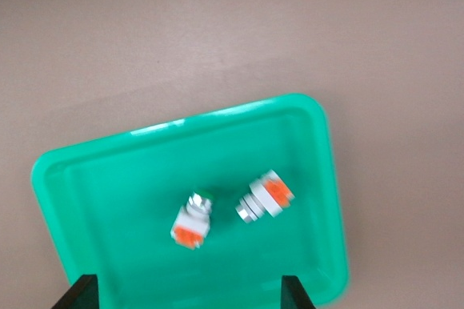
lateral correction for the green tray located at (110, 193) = left
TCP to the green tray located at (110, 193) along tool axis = 21.4 centimetres
